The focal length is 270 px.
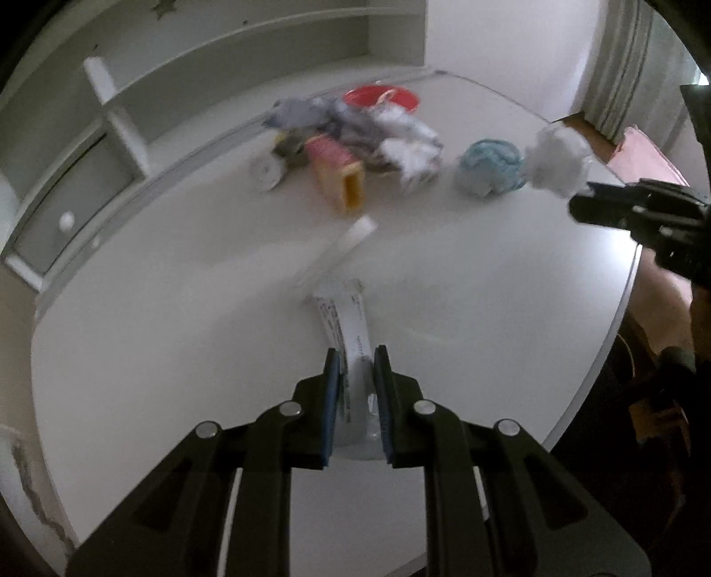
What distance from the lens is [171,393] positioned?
0.439 ft

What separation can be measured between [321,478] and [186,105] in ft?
1.674

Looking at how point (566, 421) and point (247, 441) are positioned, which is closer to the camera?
point (247, 441)

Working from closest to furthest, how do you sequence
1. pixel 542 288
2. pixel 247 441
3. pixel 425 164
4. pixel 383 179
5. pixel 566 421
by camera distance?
pixel 247 441 → pixel 566 421 → pixel 542 288 → pixel 425 164 → pixel 383 179

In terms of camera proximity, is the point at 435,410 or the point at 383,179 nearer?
the point at 435,410

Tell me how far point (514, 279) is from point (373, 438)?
0.434 feet

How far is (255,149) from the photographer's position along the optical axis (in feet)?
0.785

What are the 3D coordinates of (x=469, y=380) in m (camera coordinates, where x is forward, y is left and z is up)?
(0.133, -0.061, -0.048)

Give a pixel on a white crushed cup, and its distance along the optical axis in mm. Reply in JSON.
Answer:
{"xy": [345, 320], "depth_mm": 136}

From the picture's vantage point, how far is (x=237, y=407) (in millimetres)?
131

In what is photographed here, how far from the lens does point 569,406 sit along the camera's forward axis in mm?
118

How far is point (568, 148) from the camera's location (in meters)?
0.086

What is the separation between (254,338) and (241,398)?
36 mm

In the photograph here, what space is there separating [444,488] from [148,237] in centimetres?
27.6

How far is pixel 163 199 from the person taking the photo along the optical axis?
0.219 meters

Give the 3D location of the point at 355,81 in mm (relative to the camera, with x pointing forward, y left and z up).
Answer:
(318, 2, 310)

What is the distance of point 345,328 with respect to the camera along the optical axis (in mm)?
132

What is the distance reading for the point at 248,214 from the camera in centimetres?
19.5
